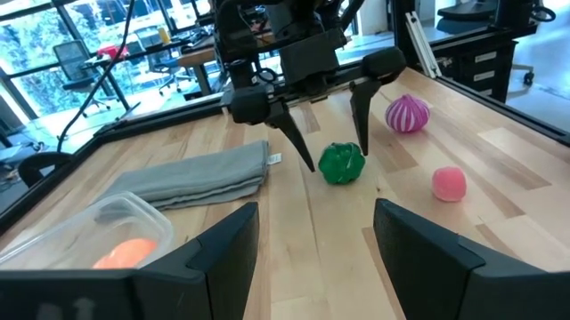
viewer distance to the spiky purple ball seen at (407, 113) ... 0.376 m.
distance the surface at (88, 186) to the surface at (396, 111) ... 0.520 m.
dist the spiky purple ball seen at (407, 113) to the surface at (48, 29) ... 4.501 m.
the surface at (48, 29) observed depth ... 3.381 m.
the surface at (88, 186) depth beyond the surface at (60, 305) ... 0.465 m.
